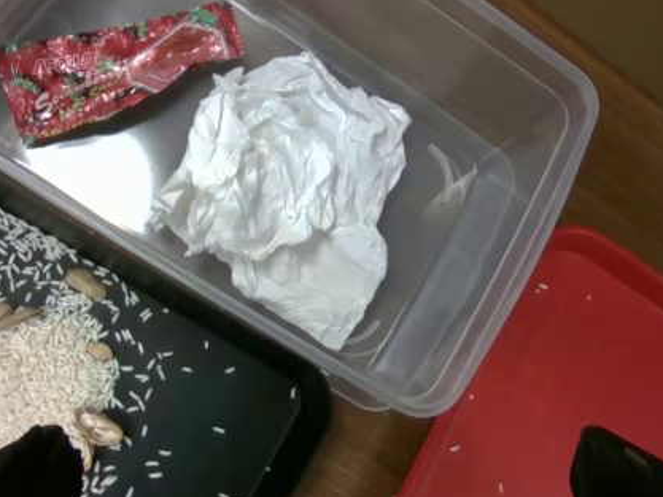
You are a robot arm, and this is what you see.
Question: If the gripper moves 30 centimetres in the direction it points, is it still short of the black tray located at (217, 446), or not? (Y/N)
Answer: N

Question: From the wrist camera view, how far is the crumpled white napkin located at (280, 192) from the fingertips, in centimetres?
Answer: 20.4 centimetres from the fingertips.

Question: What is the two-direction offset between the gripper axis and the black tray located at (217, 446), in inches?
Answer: It's 2.4 inches left and 5.5 inches down.

